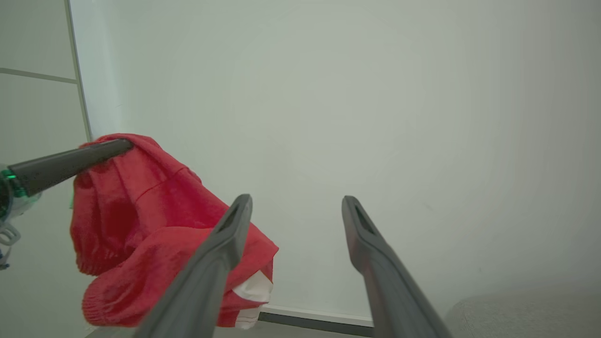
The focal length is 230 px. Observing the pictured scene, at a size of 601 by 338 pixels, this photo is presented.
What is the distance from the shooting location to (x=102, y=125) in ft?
2.583

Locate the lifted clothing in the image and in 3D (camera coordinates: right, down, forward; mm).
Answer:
(155, 221), at (-114, 27, 182)

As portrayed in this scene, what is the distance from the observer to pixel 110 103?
0.824 meters

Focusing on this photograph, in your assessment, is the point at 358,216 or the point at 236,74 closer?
the point at 358,216

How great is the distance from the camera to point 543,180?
50.4cm

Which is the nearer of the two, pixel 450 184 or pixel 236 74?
pixel 450 184

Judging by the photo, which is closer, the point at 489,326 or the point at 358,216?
the point at 358,216

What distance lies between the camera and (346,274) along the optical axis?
716 mm

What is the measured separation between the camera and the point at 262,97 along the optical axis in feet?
2.229

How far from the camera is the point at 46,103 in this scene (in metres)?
0.534

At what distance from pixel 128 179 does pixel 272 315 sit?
2.699 ft

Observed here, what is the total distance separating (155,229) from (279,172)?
1.785 feet

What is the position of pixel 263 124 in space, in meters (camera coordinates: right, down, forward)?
(-0.105, -0.193, 0.697)

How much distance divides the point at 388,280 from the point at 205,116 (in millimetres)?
809

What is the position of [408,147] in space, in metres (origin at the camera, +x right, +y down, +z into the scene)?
(0.286, -0.104, 0.585)

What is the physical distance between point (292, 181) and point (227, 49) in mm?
441

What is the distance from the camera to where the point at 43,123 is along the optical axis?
556 mm

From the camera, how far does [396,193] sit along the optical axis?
0.618 metres
